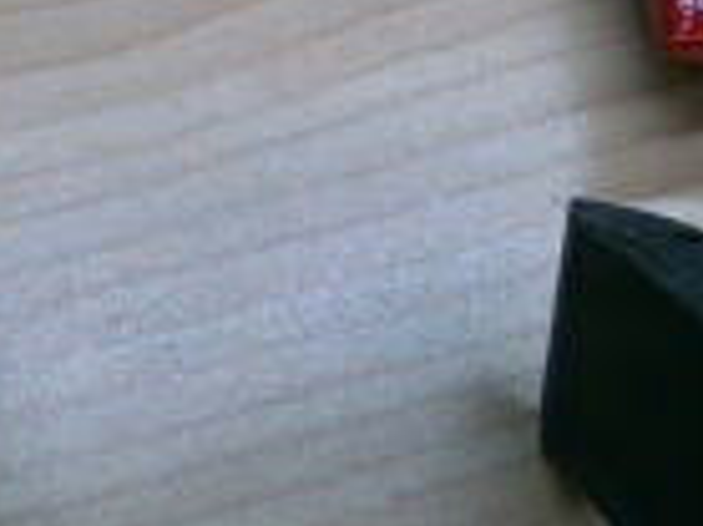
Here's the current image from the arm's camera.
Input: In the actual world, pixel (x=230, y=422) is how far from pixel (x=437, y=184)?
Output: 0.036 metres.
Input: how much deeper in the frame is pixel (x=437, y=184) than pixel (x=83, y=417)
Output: 0.020 metres.
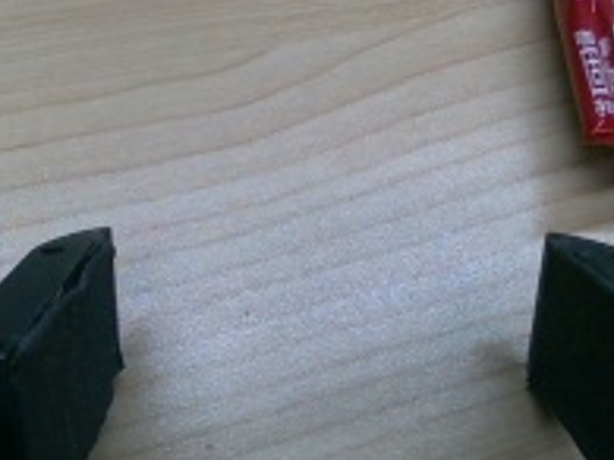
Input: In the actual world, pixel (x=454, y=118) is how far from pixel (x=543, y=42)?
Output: 0.030 metres.
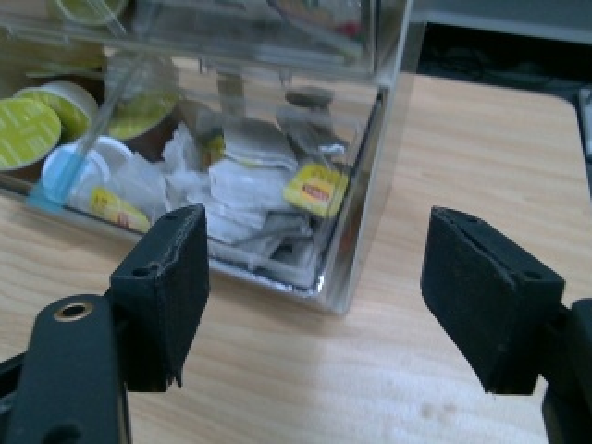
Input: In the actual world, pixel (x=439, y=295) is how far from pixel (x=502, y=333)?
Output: 0.022 metres.
